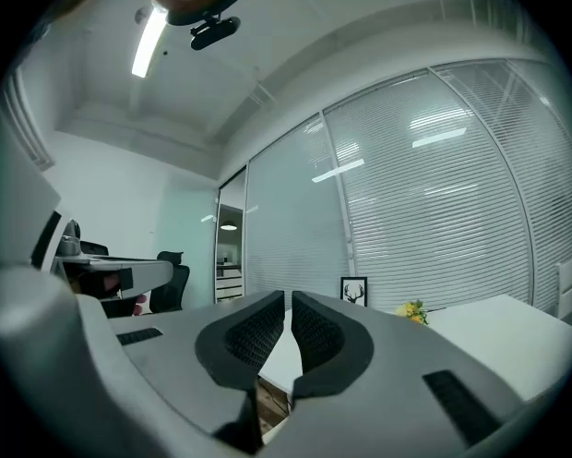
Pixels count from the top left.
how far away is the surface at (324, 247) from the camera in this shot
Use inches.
Approximately 35.6 in.
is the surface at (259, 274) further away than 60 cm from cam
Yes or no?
yes
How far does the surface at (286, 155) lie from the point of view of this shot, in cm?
The surface at (286, 155) sits about 128.2 cm away.
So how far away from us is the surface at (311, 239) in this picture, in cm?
97.9 cm from the camera.
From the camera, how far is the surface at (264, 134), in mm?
The depth is 1621 mm.
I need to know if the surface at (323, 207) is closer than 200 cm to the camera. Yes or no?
yes
